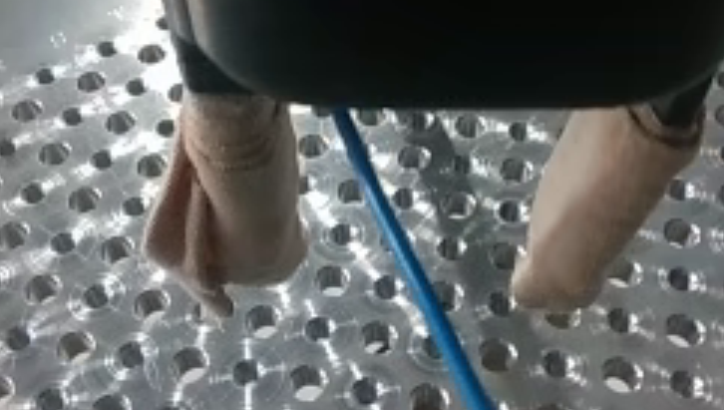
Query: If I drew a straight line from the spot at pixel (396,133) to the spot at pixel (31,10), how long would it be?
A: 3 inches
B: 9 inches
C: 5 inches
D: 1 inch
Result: C
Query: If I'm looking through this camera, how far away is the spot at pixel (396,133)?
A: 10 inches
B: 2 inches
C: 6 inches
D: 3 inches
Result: A
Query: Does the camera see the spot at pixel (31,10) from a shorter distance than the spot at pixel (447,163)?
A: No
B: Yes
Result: A
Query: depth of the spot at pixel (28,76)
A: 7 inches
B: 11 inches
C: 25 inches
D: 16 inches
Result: B
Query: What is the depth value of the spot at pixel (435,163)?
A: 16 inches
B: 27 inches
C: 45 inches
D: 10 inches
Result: D
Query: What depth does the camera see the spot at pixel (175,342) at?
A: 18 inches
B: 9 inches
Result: B
